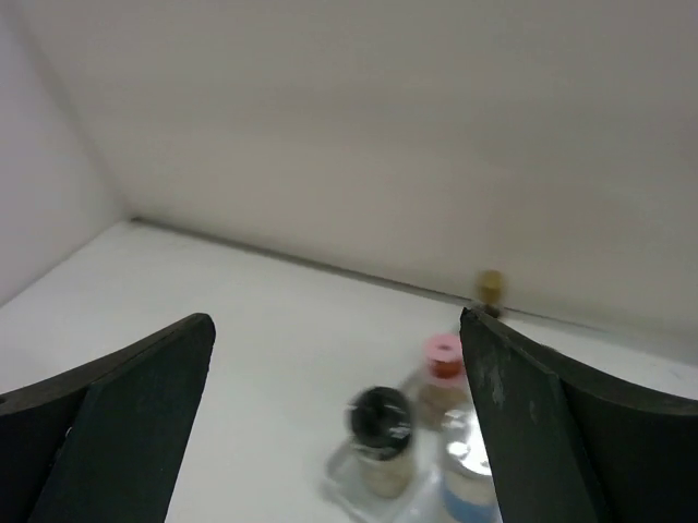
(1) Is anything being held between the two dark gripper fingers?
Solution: No, the gripper fingers are open and not holding anything.
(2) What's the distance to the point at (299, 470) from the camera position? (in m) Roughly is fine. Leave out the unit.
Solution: 0.46
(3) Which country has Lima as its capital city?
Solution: Peru
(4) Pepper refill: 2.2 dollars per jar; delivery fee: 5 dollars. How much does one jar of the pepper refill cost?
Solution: 2.2 dollars
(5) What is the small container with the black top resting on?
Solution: A clear plastic tray
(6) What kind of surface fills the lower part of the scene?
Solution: It is a plain, smooth white surface that meets pale walls.
